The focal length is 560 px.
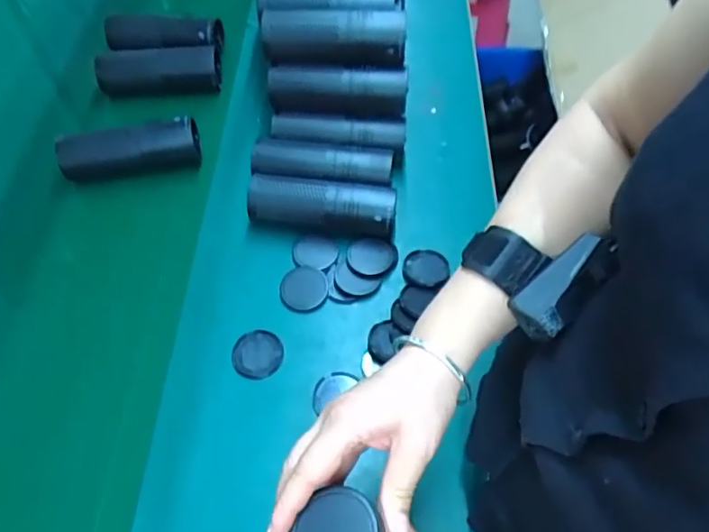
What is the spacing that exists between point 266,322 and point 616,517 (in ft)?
1.324

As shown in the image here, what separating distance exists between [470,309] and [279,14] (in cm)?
44.6

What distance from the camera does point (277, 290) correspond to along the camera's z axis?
597 mm

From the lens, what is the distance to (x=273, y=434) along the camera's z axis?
52.0cm

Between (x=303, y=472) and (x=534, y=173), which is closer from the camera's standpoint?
(x=303, y=472)

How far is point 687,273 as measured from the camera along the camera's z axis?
0.196 metres

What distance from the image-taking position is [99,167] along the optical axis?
68.4 cm

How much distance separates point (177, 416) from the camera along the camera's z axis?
1.754 feet

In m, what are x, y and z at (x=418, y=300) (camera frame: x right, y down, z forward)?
(0.065, 0.036, 0.574)

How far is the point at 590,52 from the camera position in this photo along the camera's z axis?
1.261m

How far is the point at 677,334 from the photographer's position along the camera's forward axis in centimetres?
19.7

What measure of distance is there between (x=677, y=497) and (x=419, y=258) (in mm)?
429

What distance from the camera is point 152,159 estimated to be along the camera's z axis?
685 millimetres

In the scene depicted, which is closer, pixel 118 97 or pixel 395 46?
pixel 395 46

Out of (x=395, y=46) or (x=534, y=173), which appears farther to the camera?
(x=395, y=46)

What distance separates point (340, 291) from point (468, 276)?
23.9 centimetres

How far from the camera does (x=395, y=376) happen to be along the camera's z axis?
1.120ft

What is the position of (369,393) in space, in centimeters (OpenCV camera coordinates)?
(0.9, 7.7, 33.6)

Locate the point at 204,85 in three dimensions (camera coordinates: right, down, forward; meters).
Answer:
(-0.211, -0.254, 0.782)

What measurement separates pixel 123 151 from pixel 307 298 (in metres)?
0.301

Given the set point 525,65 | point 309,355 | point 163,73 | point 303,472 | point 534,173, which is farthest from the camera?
point 525,65

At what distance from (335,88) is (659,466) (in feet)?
1.786

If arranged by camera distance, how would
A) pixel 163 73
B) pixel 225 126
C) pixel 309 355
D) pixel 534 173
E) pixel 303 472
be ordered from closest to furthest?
1. pixel 303 472
2. pixel 534 173
3. pixel 309 355
4. pixel 163 73
5. pixel 225 126
